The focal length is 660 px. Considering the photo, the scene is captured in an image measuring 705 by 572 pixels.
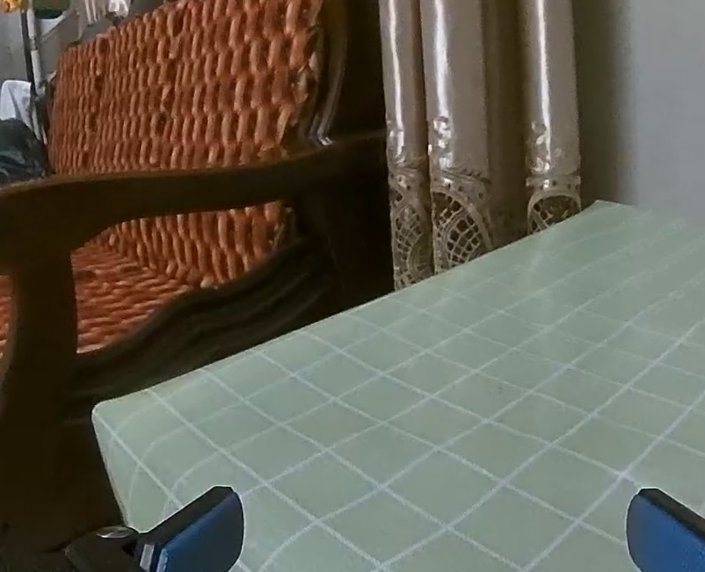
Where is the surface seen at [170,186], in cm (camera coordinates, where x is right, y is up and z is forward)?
(-18.9, 10.3, 66.1)

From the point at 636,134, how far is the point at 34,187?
0.640 meters

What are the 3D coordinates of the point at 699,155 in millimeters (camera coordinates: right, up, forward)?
(370, 148, 634)

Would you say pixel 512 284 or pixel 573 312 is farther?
pixel 512 284

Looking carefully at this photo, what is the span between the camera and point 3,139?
1884 mm

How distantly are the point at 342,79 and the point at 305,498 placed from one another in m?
0.659

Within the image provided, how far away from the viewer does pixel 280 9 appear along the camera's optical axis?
897 millimetres

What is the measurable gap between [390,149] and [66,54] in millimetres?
1680

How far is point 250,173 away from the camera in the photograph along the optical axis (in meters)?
0.715

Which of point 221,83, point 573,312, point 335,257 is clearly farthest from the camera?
point 221,83

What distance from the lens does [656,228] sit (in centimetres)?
57.7

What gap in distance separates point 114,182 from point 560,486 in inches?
20.52

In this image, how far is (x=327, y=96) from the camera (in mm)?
844

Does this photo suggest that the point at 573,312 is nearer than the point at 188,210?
Yes

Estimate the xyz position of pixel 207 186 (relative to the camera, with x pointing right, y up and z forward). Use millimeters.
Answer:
(-155, 106, 686)

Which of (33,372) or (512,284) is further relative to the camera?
(33,372)

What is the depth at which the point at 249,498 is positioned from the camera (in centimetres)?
27.6

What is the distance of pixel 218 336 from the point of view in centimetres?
79.4

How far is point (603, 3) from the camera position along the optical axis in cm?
67.2

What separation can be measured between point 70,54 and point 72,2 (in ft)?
1.433

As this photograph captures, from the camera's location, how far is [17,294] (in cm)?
61.3

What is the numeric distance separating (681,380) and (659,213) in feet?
1.202

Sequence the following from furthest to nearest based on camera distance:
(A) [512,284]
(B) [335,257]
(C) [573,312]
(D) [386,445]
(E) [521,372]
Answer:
(B) [335,257], (A) [512,284], (C) [573,312], (E) [521,372], (D) [386,445]
